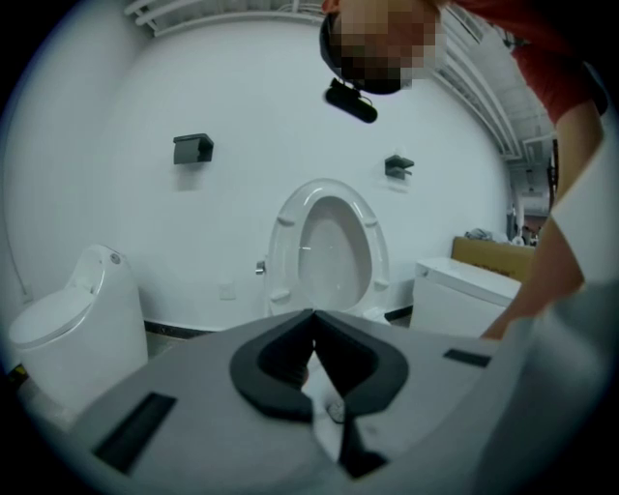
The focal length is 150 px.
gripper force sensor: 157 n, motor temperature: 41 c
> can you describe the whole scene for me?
a fisheye view looks past a black gripper at a white-walled room with toilets, including one in the middle with its seat up. a person in a red top with a blurred face leans in from the upper right, and dark holders are mounted on the back wall.
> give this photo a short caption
gripper facing toilets in a white room
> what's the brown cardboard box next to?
it's next to the white boxy fixture on the right side.
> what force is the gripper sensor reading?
the gripper force sensor reads 157 n.
> Estimate the true distance between the point at 272,262 and the raised seat located at 329,246. Give it in centimetres.
18.3
> Is the point at 248,334 in front of the raised seat located at 329,246, as seen from the camera?
yep
